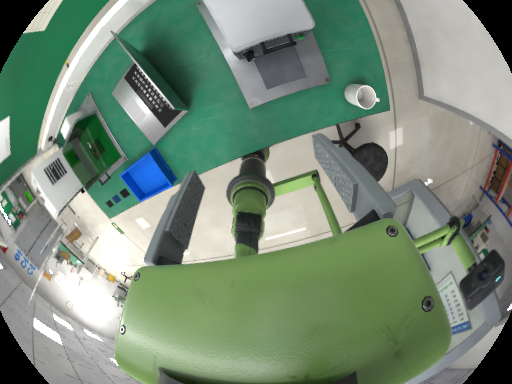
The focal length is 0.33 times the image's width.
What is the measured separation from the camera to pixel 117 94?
17.70 inches

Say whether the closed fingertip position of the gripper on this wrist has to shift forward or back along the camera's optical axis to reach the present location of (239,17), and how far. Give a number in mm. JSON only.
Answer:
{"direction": "forward", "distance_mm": 98}

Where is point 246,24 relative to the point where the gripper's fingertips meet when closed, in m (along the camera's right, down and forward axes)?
(-0.020, -0.359, 0.110)

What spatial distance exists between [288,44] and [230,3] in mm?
180

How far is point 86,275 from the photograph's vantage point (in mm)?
3212

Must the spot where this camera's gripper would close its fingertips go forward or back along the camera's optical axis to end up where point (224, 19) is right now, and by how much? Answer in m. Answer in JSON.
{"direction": "forward", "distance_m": 0.100}

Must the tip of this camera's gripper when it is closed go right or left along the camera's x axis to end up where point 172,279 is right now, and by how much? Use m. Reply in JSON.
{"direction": "left", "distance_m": 0.027}

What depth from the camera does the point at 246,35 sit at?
27.3cm

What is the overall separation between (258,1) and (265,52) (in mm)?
145

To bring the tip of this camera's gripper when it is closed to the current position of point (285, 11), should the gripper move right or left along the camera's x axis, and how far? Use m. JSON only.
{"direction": "right", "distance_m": 0.069}

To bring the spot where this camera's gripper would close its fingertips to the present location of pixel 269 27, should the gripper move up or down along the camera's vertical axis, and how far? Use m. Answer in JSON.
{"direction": "up", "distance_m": 0.351}

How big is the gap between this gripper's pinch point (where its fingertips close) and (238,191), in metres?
0.401

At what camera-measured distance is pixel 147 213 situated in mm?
2028

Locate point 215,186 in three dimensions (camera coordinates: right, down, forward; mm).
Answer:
(-418, -57, 1721)

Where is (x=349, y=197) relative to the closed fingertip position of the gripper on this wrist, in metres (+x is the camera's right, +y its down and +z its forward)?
(0.052, 0.028, -0.062)

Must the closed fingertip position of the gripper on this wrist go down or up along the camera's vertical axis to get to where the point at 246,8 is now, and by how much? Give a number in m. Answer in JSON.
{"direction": "up", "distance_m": 0.397}

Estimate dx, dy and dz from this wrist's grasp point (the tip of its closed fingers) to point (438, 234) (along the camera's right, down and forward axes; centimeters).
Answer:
(35.3, 10.7, 3.9)

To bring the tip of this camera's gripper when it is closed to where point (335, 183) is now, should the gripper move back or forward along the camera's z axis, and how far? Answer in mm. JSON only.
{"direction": "back", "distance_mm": 42}

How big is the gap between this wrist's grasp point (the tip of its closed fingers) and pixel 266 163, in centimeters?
142.7

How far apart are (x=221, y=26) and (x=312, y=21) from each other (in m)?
0.214
